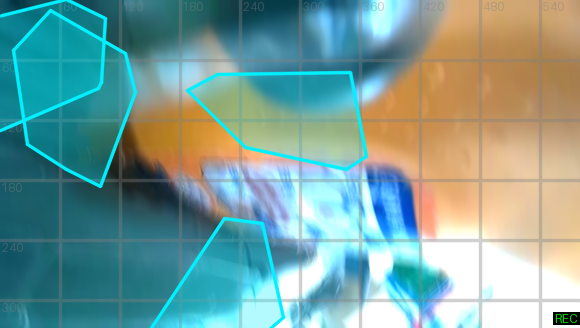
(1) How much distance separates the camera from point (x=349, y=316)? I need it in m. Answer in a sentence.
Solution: The scene depth at point (x=349, y=316) is 0.95 m.
